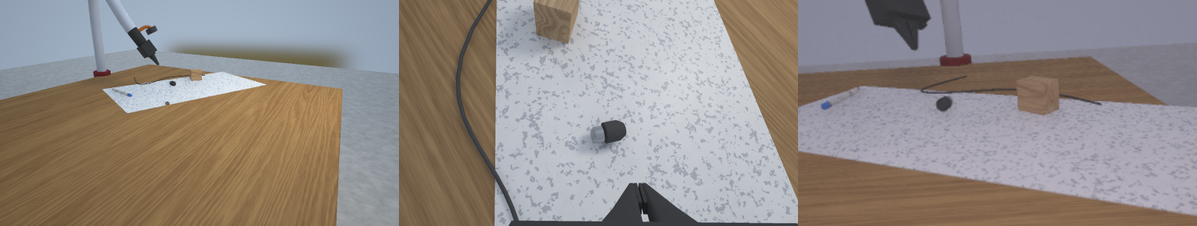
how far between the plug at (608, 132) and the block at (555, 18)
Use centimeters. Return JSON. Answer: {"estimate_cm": 14.0}
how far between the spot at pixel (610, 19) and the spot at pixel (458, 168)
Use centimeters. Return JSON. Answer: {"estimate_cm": 26.0}
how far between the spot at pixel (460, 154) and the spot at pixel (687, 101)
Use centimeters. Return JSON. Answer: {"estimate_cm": 26.6}
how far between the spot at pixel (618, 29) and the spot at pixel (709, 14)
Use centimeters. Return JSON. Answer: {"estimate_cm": 16.4}
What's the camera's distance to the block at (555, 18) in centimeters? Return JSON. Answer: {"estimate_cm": 24.5}
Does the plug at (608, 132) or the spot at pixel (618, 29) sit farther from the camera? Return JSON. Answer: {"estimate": "spot at pixel (618, 29)"}
